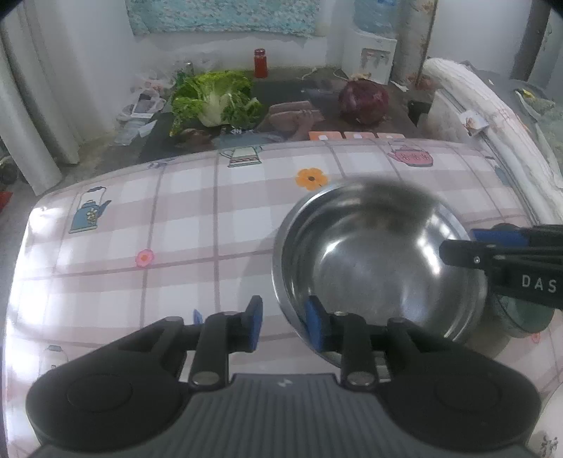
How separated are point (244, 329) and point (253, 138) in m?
0.388

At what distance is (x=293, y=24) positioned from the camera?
1275 millimetres

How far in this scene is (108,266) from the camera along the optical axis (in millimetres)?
234

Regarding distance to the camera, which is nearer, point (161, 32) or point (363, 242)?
point (363, 242)

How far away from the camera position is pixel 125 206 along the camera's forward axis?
0.276 metres

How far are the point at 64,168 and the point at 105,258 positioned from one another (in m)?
1.422

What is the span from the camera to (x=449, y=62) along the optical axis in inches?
17.68

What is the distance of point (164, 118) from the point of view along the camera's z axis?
1.544 ft

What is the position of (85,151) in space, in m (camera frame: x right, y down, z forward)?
(-1.152, -0.516, 1.138)

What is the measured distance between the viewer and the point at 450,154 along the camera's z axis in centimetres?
33.5

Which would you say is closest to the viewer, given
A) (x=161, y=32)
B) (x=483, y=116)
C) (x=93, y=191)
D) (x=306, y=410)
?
(x=306, y=410)

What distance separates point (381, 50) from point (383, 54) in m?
0.029

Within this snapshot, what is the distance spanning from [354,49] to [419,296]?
1751mm

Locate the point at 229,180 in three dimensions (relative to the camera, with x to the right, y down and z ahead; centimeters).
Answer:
(-6.2, -6.8, 29.3)

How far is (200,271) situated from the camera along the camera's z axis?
233 mm

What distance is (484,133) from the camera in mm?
385

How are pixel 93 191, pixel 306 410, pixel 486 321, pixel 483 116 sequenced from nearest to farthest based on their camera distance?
pixel 306 410, pixel 486 321, pixel 93 191, pixel 483 116

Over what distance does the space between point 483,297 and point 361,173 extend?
0.206 m

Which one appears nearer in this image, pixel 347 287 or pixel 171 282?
pixel 347 287

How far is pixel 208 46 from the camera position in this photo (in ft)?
4.394

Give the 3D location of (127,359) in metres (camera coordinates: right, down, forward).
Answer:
(-0.045, 0.034, 0.061)

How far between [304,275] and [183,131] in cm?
37.5

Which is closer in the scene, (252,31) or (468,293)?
(468,293)
